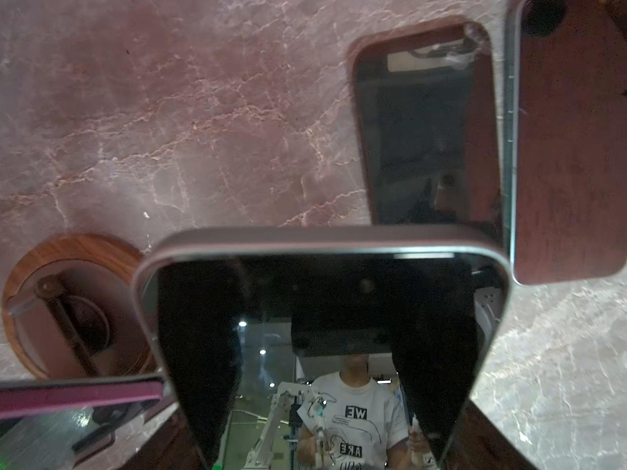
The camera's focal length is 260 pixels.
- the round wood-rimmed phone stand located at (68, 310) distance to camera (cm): 14.8
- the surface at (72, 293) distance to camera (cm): 15.0
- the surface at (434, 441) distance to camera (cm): 6.8
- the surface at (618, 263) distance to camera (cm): 14.9
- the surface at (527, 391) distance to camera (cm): 17.1
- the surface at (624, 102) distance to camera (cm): 13.5
